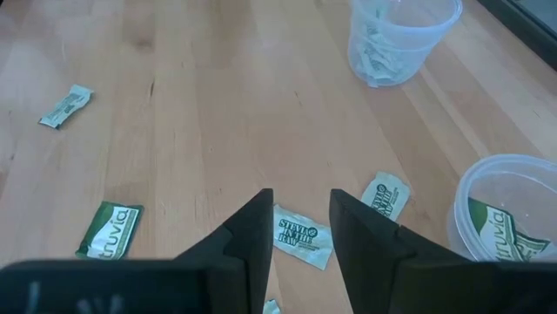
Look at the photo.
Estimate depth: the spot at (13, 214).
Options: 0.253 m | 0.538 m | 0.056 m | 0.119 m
0.253 m
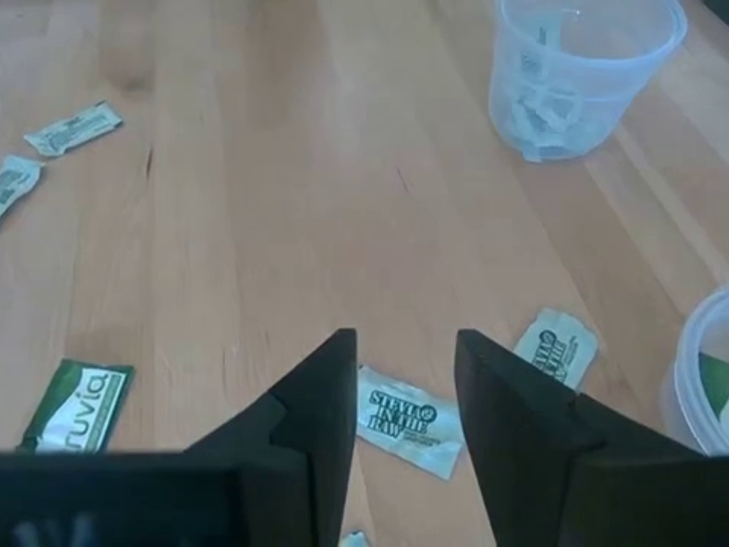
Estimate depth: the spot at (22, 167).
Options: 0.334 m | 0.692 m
0.334 m
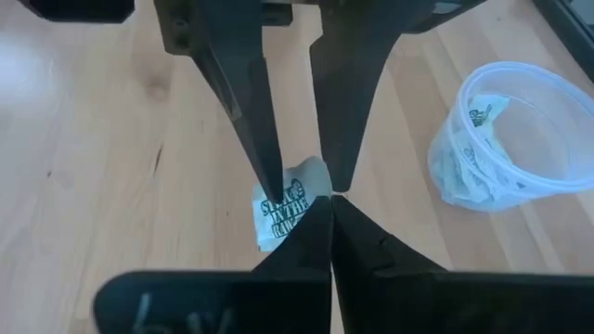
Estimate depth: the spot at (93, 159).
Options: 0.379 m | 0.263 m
0.263 m
